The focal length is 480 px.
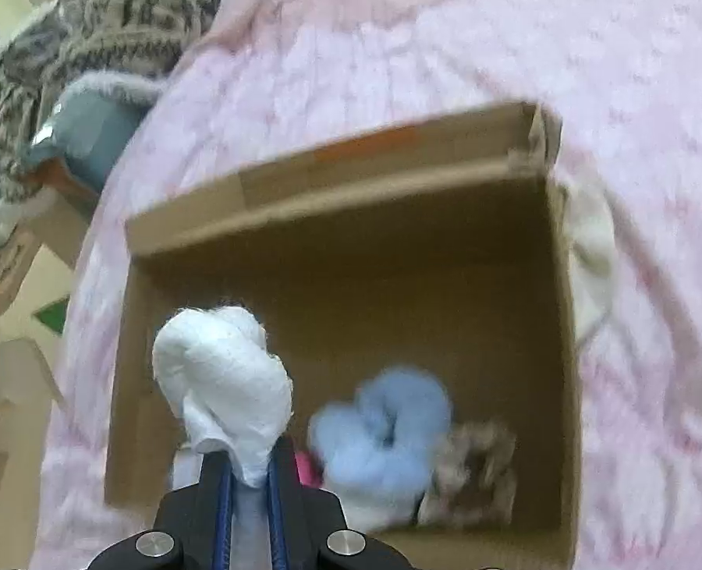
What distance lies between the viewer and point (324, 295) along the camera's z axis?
0.368 metres

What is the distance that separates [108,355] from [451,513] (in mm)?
390

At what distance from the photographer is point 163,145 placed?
62.2cm

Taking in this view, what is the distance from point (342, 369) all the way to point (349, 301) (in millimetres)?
51

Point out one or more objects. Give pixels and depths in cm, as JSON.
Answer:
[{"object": "fluffy blue scrunchie", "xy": [387, 430], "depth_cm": 28.6}, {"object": "brown scrunchie", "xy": [476, 469], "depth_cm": 27.7}]

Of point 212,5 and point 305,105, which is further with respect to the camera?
point 212,5

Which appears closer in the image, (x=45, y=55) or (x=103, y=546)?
(x=103, y=546)

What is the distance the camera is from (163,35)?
73.6 cm

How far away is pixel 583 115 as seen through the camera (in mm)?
445

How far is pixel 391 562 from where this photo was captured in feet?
0.239

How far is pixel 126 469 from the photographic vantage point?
28.6 cm

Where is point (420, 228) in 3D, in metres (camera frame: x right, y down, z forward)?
(0.041, -0.033, 0.279)

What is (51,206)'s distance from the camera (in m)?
0.789

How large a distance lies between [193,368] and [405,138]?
0.349 metres

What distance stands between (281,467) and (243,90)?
2.465ft

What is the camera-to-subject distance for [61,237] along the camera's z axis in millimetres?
913

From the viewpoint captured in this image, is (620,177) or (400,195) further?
(620,177)

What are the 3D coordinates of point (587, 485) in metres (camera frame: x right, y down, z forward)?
(0.154, 0.117, 0.255)
